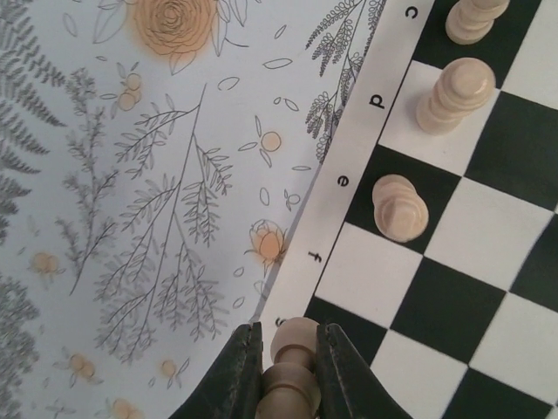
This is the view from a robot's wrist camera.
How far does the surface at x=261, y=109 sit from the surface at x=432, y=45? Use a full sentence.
A straight line from the surface at x=432, y=45 to the surface at x=261, y=109 would be 7.7 cm long.
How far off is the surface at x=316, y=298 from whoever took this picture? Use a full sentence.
Measured from the camera, the surface at x=316, y=298 is 17.6 cm away.
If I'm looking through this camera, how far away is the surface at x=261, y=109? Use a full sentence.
The surface at x=261, y=109 has a depth from the camera of 17.4 cm.
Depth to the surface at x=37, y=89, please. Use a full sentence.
The range from the camera to the surface at x=37, y=89 is 20.0 cm.
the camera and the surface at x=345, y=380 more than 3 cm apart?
yes
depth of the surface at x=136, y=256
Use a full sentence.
The estimated depth of the surface at x=136, y=256 from the camera is 19.8 cm.
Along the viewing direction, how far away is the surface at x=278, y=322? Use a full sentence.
Seen from the camera, the surface at x=278, y=322 lies at a depth of 18.1 cm.
